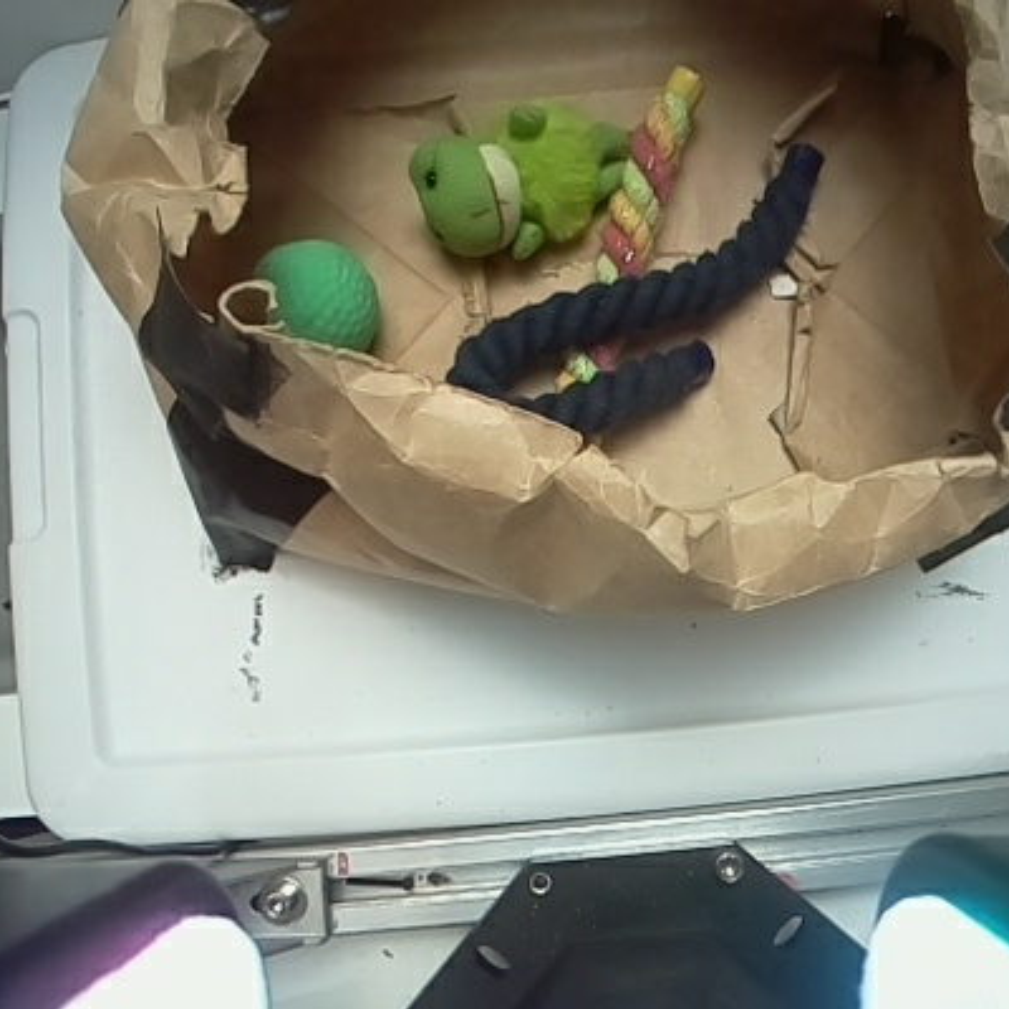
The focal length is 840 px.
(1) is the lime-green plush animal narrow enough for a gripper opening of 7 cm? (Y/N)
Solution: Y.
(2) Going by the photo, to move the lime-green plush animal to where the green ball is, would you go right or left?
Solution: Left.
